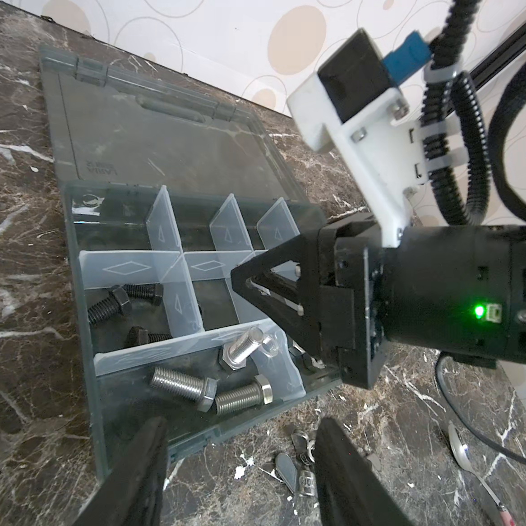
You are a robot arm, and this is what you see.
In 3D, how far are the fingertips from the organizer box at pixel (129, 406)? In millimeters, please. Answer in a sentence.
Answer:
The gap is 159 millimeters.
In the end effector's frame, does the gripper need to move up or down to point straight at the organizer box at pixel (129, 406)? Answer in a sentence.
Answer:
Move down.
